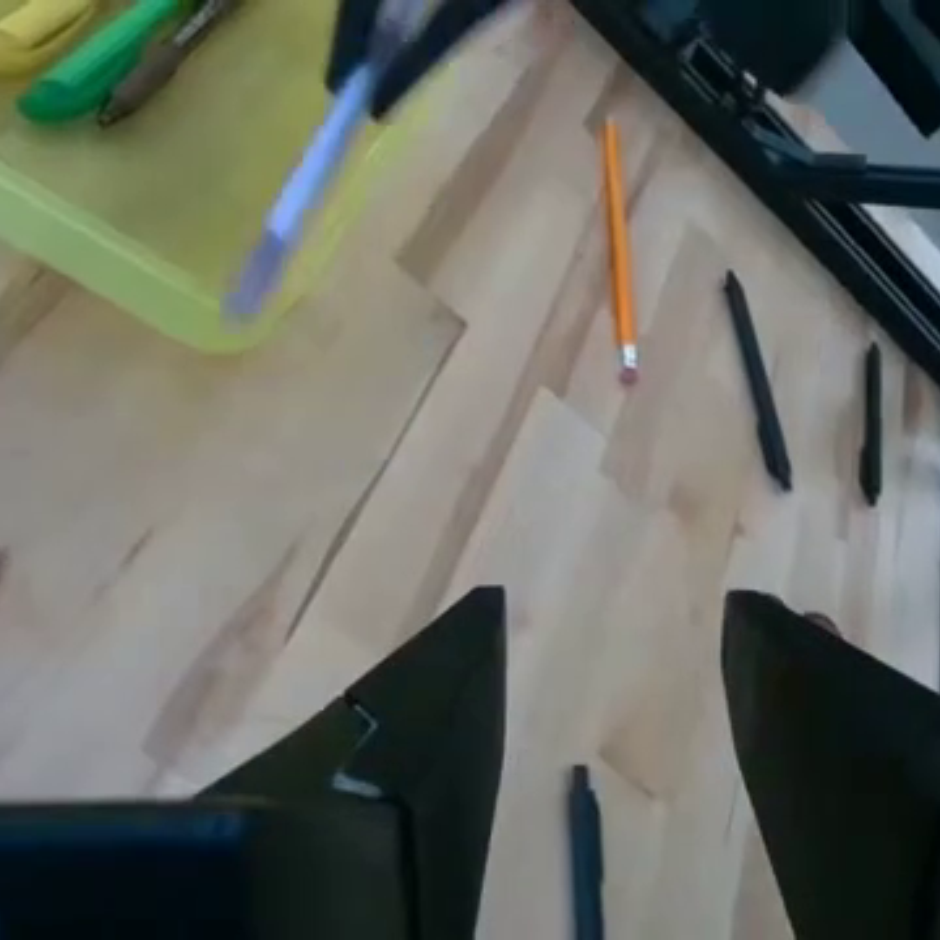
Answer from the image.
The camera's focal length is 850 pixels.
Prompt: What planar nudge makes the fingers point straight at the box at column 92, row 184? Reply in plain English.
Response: Adjust 16.7 cm left and 5.2 cm up.

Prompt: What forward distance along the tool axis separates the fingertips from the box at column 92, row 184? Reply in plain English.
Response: That'd be 21.2 cm.

